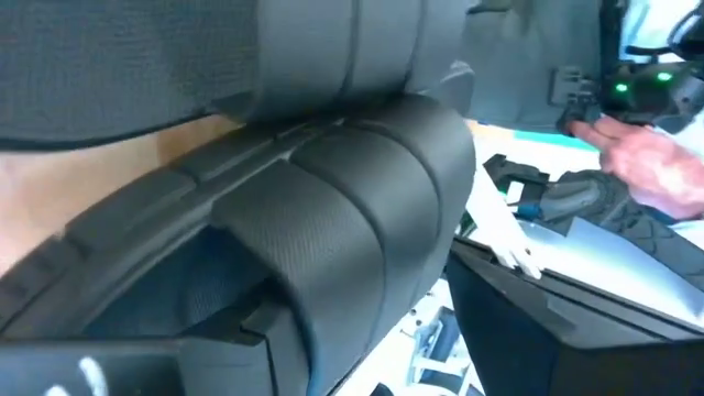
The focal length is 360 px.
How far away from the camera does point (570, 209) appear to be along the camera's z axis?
41.0cm

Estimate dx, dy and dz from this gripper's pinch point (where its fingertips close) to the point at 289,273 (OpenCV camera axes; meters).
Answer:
(-0.024, -0.004, -0.035)

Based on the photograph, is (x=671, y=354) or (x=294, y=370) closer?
(x=671, y=354)

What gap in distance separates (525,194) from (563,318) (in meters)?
0.408

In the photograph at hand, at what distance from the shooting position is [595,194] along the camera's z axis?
0.402 metres

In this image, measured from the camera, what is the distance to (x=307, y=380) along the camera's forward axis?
8.5cm

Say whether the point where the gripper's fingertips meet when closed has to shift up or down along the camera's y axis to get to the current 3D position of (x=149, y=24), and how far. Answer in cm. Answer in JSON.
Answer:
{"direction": "up", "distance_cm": 5.6}

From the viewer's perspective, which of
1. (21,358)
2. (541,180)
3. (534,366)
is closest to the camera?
(21,358)

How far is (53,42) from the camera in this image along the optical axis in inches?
2.48

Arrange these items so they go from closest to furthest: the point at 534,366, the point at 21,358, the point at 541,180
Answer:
the point at 21,358 < the point at 534,366 < the point at 541,180

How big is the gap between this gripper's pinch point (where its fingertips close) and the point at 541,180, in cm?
38.4

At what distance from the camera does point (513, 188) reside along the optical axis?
1.448ft

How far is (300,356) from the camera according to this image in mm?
78

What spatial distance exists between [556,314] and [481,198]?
0.198 metres

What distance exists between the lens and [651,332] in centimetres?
20.4

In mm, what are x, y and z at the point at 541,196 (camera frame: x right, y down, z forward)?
(222, -7, 422)

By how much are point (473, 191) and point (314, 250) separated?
20.1cm

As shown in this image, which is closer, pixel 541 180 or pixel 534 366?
pixel 534 366

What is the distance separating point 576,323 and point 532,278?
7.98 inches

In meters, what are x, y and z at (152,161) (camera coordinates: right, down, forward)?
(-0.057, -0.011, 0.099)

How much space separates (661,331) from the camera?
0.668 feet

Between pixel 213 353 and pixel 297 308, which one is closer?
pixel 213 353

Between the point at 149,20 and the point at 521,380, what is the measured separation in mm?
104

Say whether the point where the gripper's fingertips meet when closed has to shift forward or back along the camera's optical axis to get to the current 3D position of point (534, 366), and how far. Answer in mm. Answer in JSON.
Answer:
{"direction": "back", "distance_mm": 45}

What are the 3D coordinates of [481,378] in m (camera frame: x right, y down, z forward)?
(0.030, 0.043, 0.085)

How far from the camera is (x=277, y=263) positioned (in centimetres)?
7.4
